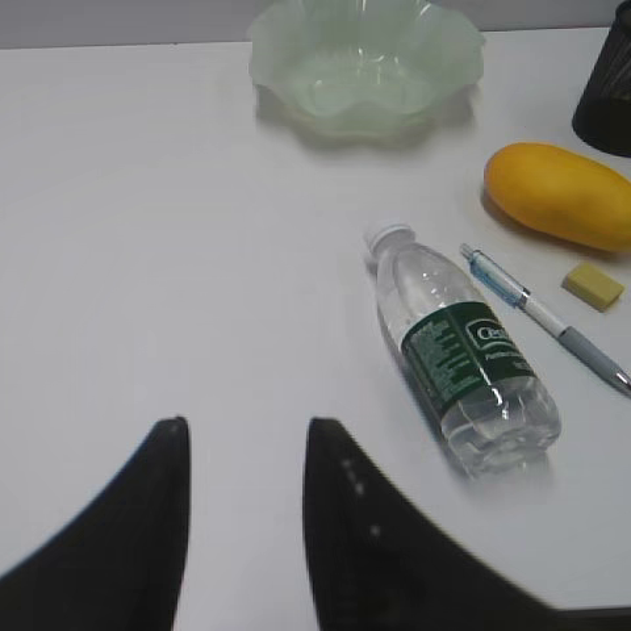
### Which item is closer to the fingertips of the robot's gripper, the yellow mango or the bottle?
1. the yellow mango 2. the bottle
2.

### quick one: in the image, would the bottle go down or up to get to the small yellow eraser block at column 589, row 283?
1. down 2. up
2.

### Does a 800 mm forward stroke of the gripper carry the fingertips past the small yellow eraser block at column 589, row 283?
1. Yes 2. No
1.

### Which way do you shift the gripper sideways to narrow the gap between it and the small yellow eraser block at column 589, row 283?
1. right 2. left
1.

